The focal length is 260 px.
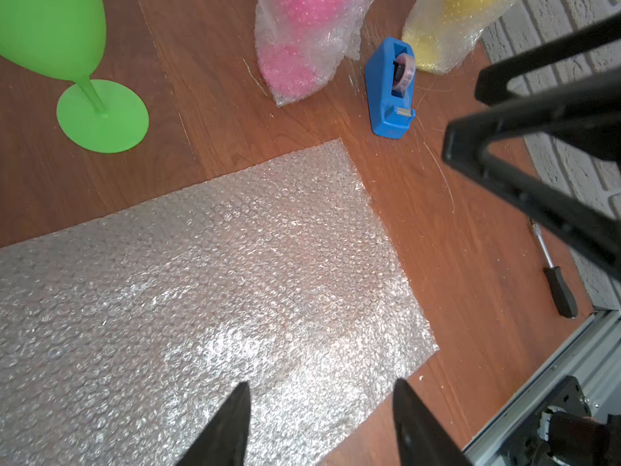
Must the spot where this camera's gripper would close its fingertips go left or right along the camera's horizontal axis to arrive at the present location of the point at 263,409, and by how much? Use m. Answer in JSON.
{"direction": "left", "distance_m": 0.052}

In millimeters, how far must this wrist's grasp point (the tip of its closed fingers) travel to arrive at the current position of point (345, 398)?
230

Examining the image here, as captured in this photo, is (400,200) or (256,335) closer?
(256,335)

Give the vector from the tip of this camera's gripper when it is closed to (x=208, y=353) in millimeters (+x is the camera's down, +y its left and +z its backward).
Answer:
(57, 104, -164)

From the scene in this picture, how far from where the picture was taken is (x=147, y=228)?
0.868ft

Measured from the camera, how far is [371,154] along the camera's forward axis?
1.197ft

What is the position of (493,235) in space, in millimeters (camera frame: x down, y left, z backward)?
(3, -301, -410)

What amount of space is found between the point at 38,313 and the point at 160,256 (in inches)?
3.76

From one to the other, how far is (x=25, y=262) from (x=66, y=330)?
0.063 m

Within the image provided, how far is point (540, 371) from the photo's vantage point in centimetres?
38.8

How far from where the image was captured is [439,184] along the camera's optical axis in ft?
1.292

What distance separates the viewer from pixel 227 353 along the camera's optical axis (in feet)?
0.861

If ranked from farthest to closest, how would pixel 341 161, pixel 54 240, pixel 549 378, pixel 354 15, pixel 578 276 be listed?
pixel 578 276, pixel 549 378, pixel 341 161, pixel 354 15, pixel 54 240

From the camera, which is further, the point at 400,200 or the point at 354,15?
the point at 400,200

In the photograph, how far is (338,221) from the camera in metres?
0.327

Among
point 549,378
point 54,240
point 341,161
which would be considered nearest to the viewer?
point 54,240

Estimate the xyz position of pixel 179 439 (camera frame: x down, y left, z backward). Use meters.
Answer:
(0.173, 0.117, -0.237)

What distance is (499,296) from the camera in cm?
39.0

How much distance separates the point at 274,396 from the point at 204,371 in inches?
2.87

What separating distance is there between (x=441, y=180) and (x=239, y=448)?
413 millimetres

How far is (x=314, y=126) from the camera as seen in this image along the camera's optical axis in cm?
34.6

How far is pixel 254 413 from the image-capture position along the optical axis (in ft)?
0.849

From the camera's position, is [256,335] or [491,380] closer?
[256,335]

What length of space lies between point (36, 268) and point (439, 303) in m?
0.432

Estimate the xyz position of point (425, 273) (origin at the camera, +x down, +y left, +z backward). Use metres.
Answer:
(0.054, -0.160, -0.353)

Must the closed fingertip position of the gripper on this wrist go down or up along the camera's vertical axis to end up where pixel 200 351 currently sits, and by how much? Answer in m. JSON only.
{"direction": "down", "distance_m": 0.054}

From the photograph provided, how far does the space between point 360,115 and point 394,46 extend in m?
0.091
